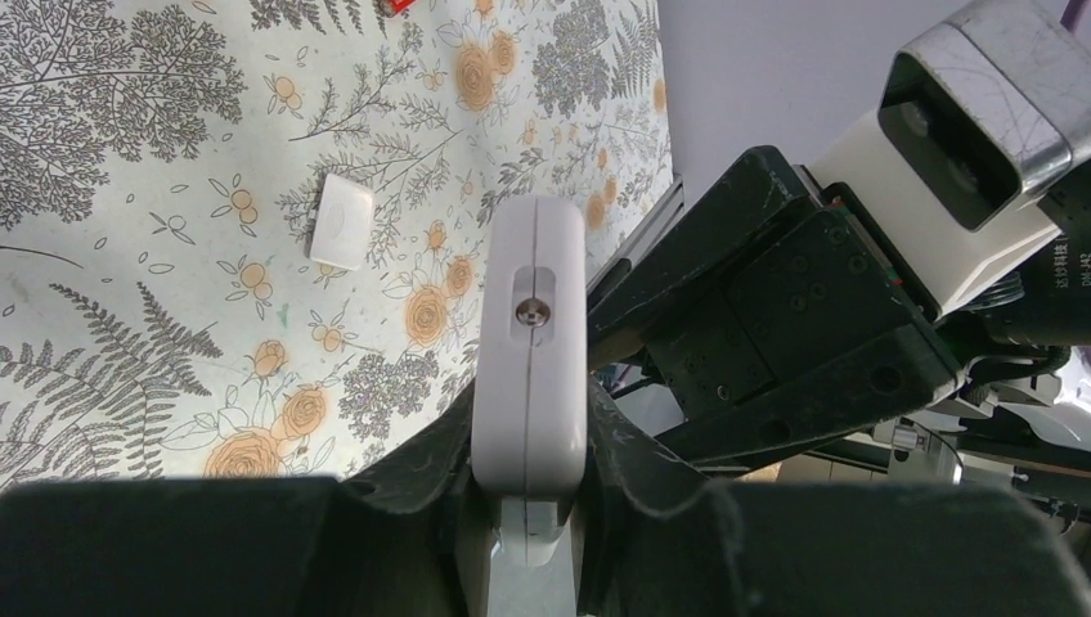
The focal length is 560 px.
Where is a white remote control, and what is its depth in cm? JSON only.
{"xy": [530, 348], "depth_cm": 8.8}
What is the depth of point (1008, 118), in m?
0.113
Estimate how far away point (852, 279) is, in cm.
15.7
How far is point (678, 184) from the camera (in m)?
0.787
